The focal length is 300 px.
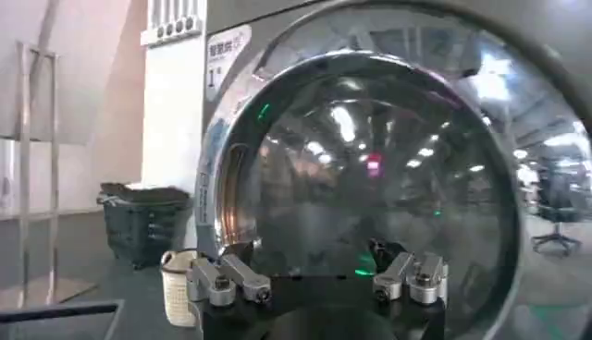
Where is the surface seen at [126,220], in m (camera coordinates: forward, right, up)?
(1.564, -0.898, -0.240)

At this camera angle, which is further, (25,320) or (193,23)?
(193,23)

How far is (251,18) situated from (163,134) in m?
1.701

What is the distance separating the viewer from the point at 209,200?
494 millimetres

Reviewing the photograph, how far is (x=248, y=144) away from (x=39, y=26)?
1318 mm

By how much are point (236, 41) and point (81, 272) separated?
1605 mm

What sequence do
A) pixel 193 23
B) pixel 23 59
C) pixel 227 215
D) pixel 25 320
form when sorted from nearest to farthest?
pixel 227 215 → pixel 25 320 → pixel 23 59 → pixel 193 23

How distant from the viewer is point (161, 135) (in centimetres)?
199.9

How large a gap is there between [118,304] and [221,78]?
0.780m

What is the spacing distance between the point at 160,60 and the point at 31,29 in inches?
32.51

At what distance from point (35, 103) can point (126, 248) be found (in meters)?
0.799

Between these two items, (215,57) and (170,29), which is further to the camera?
(170,29)

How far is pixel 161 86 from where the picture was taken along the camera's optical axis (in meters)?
1.984

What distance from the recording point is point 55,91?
4.298ft

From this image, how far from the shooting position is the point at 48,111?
4.303ft

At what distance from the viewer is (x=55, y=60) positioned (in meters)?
1.290

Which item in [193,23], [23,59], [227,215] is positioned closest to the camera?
[227,215]

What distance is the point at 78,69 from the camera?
1.395 m

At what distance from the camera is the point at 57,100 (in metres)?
1.327

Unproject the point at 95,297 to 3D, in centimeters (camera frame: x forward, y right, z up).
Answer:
(128.1, -87.0, -52.7)

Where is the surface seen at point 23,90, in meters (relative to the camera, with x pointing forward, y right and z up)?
(1.186, -1.092, 0.335)

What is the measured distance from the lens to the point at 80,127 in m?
1.478

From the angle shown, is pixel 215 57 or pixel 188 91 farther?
pixel 188 91
